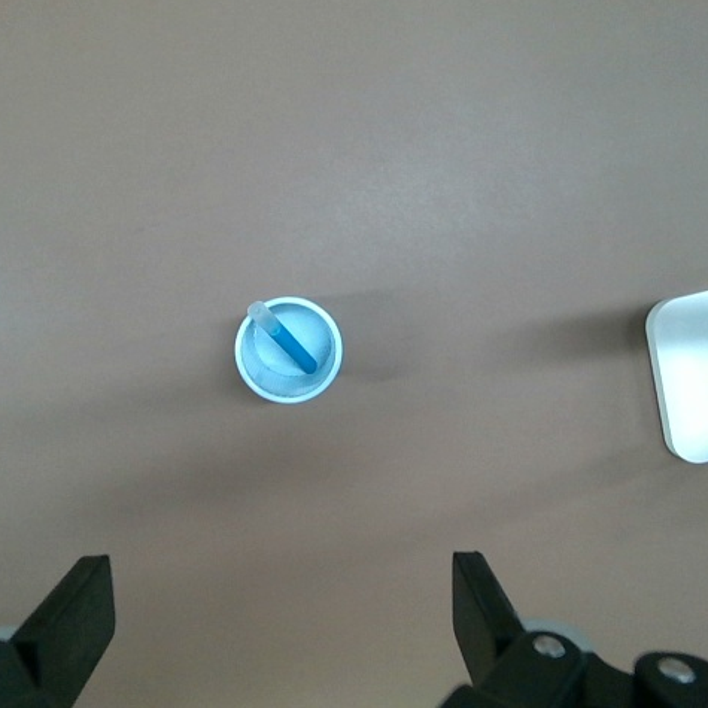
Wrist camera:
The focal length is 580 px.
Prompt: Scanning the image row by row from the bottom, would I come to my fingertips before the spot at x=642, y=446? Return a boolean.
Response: True.

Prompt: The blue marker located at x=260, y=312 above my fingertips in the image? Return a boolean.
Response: True.

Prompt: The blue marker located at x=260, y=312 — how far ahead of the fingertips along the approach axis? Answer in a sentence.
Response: Depth-wise, along the approach, the blue marker located at x=260, y=312 lies in front of the fingers by 31.4 cm.

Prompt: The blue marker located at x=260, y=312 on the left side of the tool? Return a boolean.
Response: True

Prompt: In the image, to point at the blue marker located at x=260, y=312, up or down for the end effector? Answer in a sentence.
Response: Going by the hand-eye camera, the hand must shift toward the blue marker located at x=260, y=312 up.

